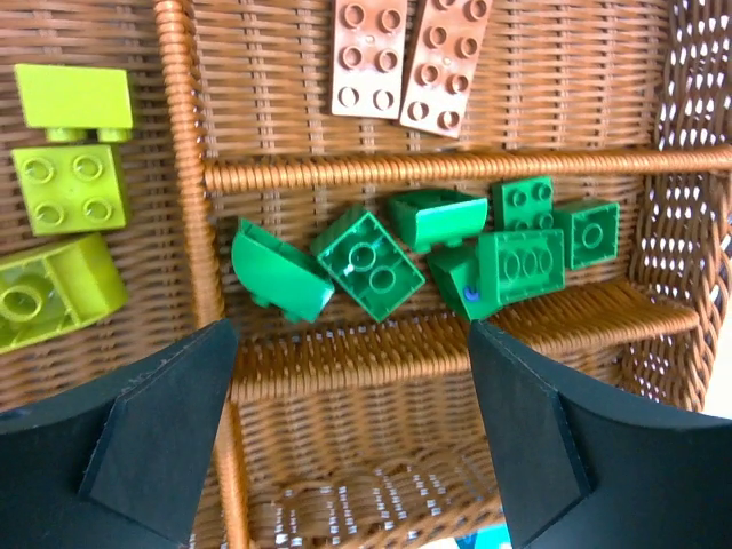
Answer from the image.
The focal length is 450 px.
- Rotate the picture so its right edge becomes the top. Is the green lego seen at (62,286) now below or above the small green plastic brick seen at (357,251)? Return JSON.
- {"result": "below"}
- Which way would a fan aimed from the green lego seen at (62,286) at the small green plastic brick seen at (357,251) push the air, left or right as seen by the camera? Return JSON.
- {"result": "right"}
